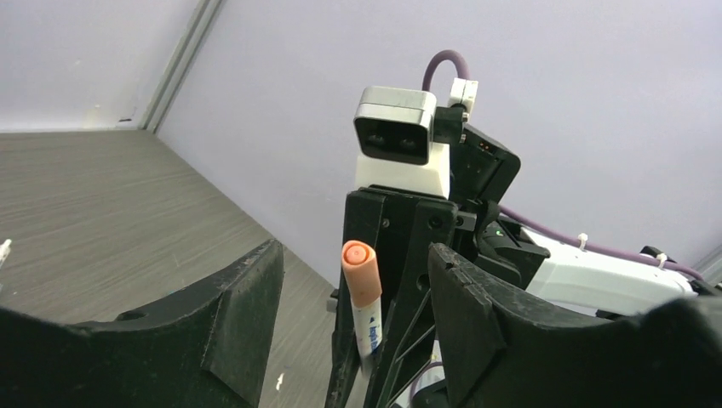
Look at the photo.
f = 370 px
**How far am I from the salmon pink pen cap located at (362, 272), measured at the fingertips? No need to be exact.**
About 1 inch

